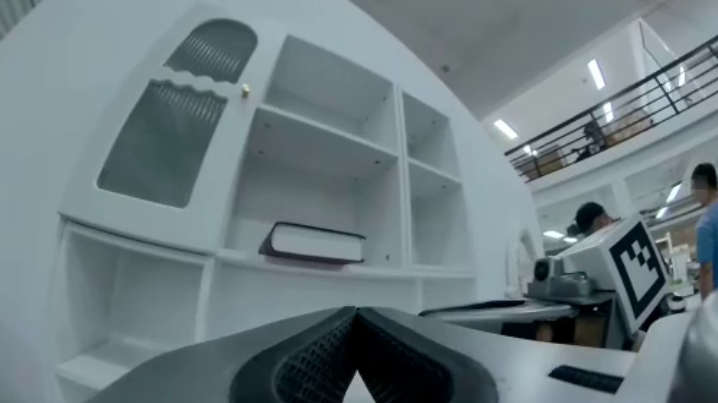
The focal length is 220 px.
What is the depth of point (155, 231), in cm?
27.4
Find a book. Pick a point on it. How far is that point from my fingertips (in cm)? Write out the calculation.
Where the fingertips would meet: pixel (366, 301), depth ≈ 11.0 cm
Book: pixel (312, 246), depth ≈ 33.7 cm
Forward = object depth - fingertip depth = 33.7 - 11.0 = 22.7 cm
Right of the fingertips ≈ -6.8 cm
Down from the fingertips ≈ 1.9 cm
Total distance = sqrt(forward^2 + right^2 + down^2) = sqrt(22.7^2 + (-6.8)^2 + 1.9^2) = 23.8 cm
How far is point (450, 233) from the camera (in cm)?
73.3
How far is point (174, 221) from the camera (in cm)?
29.3
